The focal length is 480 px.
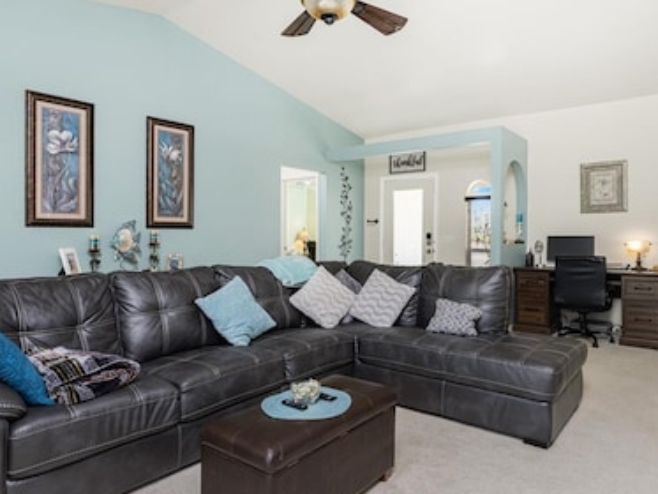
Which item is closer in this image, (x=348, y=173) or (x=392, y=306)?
(x=392, y=306)

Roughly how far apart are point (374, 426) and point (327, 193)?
483cm

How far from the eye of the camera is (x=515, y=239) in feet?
19.4

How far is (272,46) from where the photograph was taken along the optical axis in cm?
508

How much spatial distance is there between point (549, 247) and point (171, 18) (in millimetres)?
4841

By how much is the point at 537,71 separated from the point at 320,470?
4.59 meters

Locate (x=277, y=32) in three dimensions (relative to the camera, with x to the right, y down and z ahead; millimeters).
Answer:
(-495, -2172, 4818)

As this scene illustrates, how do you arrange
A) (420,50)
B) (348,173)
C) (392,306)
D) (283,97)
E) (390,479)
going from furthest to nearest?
(348,173)
(283,97)
(420,50)
(392,306)
(390,479)

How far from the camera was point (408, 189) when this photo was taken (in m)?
7.33

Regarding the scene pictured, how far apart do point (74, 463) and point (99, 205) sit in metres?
2.92

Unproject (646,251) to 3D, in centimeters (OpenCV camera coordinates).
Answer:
(357, 5, 508)

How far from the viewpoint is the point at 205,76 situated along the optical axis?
17.1ft

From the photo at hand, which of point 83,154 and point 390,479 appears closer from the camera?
point 390,479

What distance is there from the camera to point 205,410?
2.55 meters

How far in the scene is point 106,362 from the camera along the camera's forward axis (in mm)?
2476

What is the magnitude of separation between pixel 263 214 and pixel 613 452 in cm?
430

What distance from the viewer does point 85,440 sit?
2099 mm

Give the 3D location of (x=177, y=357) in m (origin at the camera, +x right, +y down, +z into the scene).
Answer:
(-0.89, 0.66, 2.97)

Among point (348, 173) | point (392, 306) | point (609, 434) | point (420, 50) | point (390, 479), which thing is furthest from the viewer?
point (348, 173)

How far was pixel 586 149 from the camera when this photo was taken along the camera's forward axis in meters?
5.46

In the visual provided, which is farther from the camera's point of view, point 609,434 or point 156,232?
point 156,232

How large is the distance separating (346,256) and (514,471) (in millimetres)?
5014

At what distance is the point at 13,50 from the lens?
3.92 meters
